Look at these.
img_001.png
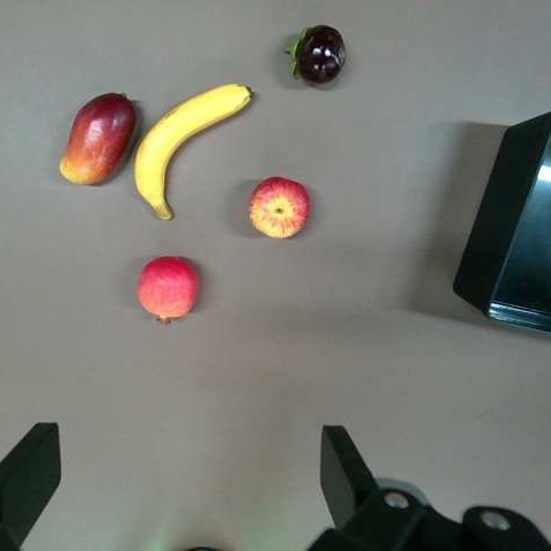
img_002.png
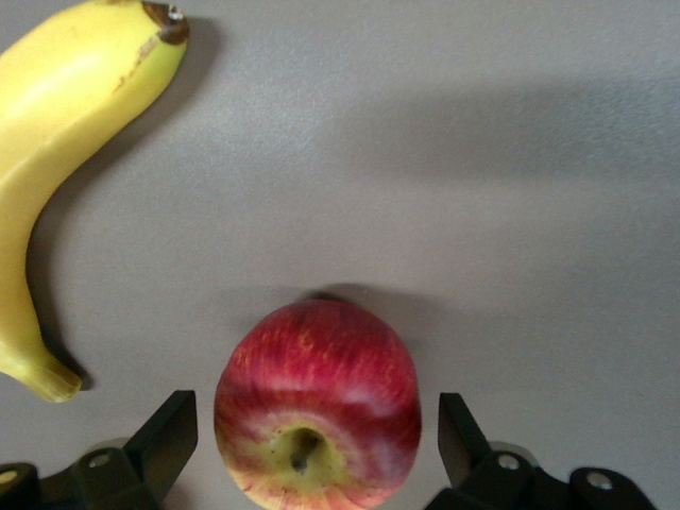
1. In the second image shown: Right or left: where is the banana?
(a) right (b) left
b
